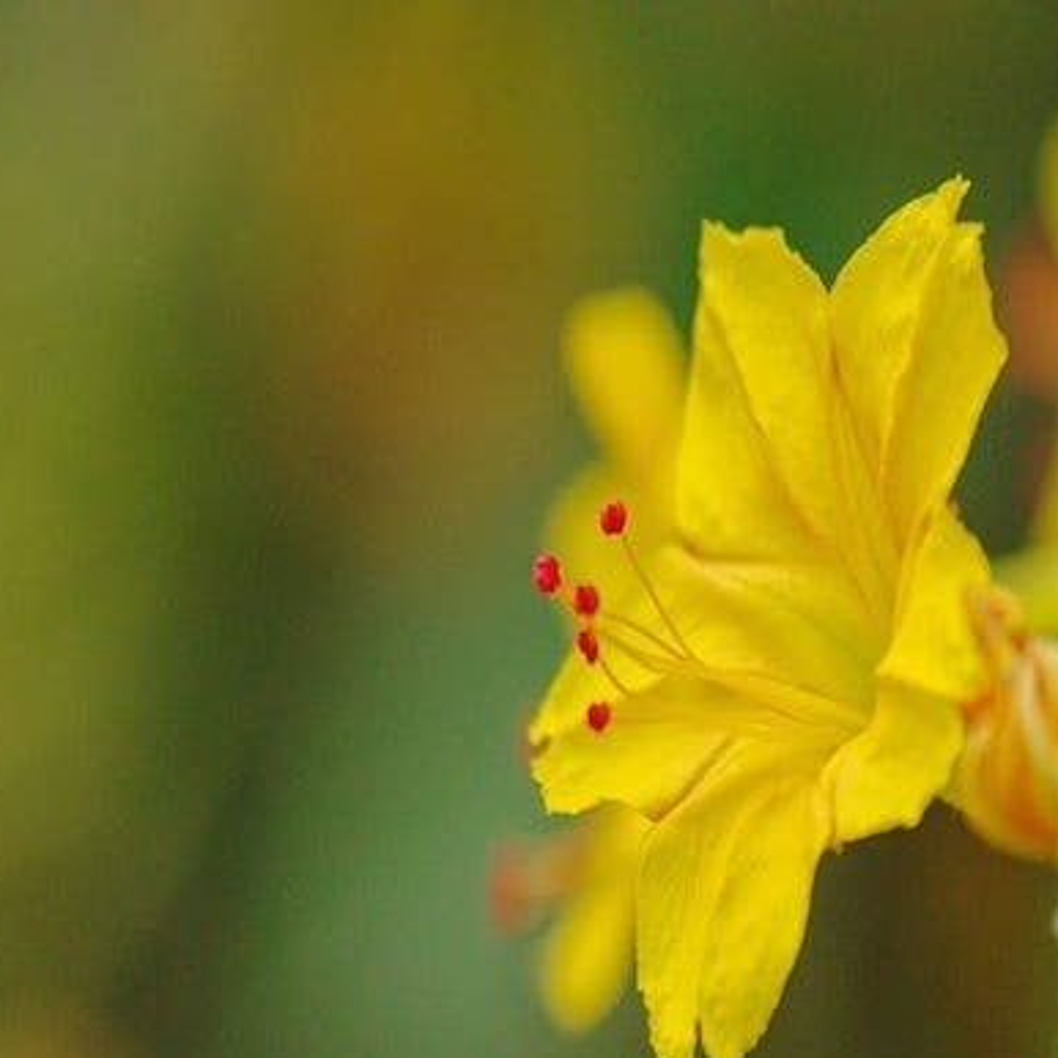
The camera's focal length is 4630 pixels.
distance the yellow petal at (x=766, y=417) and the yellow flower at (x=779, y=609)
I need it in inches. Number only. 0.3
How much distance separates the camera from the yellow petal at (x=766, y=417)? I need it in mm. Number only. 178
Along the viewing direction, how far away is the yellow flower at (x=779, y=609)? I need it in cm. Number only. 18.3
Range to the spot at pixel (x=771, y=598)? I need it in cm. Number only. 18.2
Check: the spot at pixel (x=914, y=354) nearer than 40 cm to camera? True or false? True.
